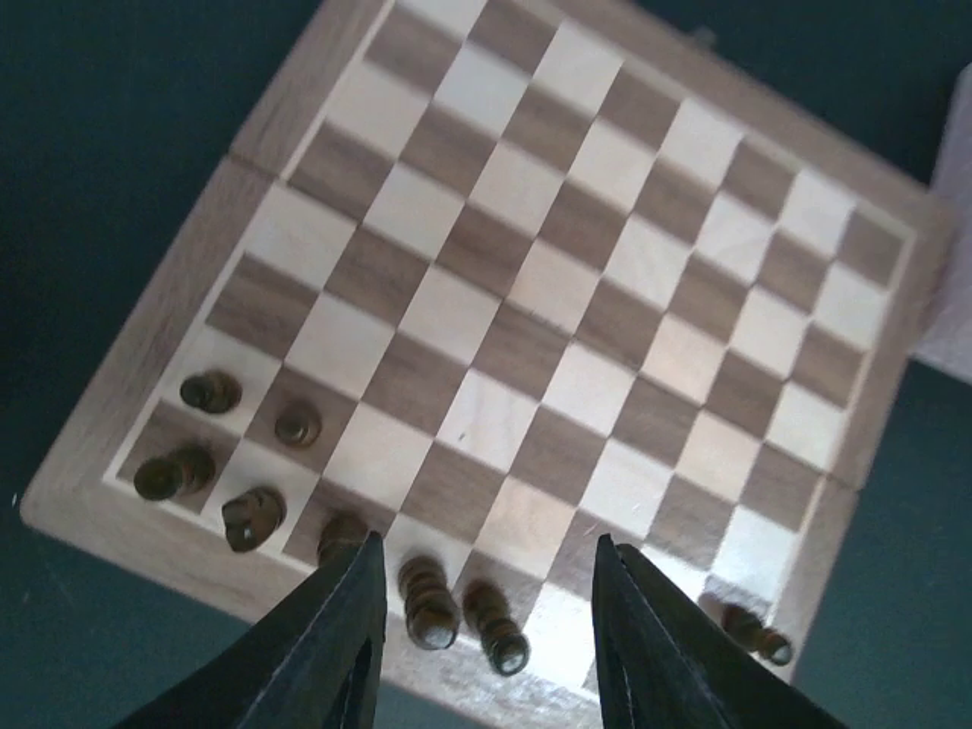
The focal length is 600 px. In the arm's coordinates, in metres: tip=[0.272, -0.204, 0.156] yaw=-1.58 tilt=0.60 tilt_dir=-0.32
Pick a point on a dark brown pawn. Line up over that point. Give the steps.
Dark brown pawn: at (430, 606)
Going straight down, the gripper lands at: (424, 498)
Offset right in the image: about -0.002 m
Offset up in the image: about -0.027 m
Image right, in the arm's axes = (cos(yaw), sin(yaw)) = (cos(-1.58), sin(-1.58)) = (-0.009, -1.000)
Image up, in the arm's axes = (-sin(yaw), cos(yaw)) = (1.000, -0.009)
Move = offset right * image right + offset up * image up = -0.002 * (-0.009, -1.000) + (-0.027) * (1.000, -0.009) = (-0.027, 0.002) m
Target = tip + move = (0.272, -0.204) + (-0.027, 0.002) = (0.245, -0.202) m
Distance to move = sqrt((-0.027)^2 + 0.002^2) = 0.027 m
Lined up already (within 0.02 m)? 0.027 >= 0.02, so no
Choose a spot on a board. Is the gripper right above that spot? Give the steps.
Board: at (582, 292)
Going straight down, the gripper lands at: (424, 498)
Offset right in the image: about 0.060 m
Offset up in the image: about 0.080 m
Image right, in the arm's axes = (cos(yaw), sin(yaw)) = (cos(-1.58), sin(-1.58)) = (-0.009, -1.000)
Image up, in the arm's axes = (-sin(yaw), cos(yaw)) = (1.000, -0.009)
Move = offset right * image right + offset up * image up = 0.060 * (-0.009, -1.000) + 0.080 * (1.000, -0.009) = (0.079, -0.061) m
Target = tip + move = (0.272, -0.204) + (0.079, -0.061) = (0.351, -0.265) m
Distance to move = sqrt(0.079^2 + (-0.061)^2) = 0.100 m
Lined up (within 0.02 m)? 0.100 >= 0.02, so no
